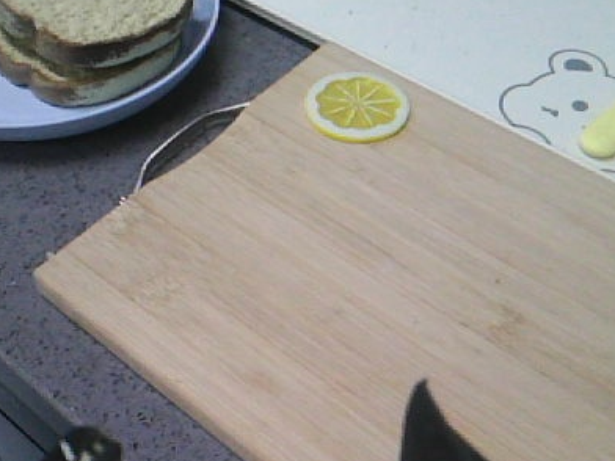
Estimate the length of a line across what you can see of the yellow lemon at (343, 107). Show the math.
True span ≈ 5.9 cm
Endpoints: (305, 107), (410, 107)
Span in the image = 410 - 305 = 105 px
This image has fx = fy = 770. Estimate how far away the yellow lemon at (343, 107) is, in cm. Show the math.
Distance = focal length * true span / span in the image = 770 * 5.9 / 105 = 43.3 cm
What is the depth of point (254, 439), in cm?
31.8
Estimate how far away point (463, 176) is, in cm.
40.7
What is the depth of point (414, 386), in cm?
32.8
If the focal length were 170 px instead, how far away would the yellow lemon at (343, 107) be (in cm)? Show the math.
Distance = focal length * true span / span in the image = 170 * 5.9 / 105 = 9.6 cm
